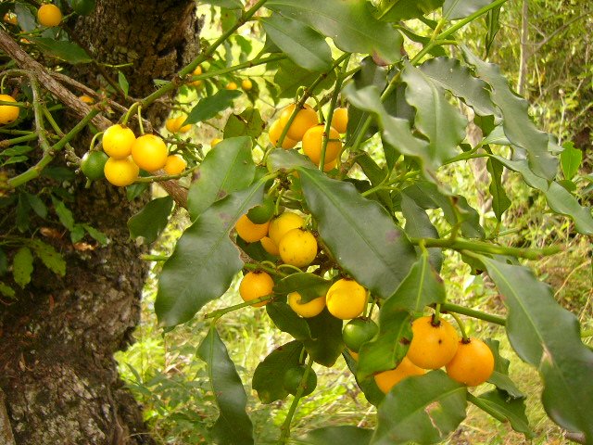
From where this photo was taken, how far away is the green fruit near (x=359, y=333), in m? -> 0.39m
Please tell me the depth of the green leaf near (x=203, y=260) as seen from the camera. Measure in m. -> 0.38m
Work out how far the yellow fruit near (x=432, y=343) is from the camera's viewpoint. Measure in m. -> 0.36m
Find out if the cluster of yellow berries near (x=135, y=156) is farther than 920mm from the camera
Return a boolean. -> False
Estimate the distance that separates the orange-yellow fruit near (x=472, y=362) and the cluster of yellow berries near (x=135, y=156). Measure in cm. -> 20cm
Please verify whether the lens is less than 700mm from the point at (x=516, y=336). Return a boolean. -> True
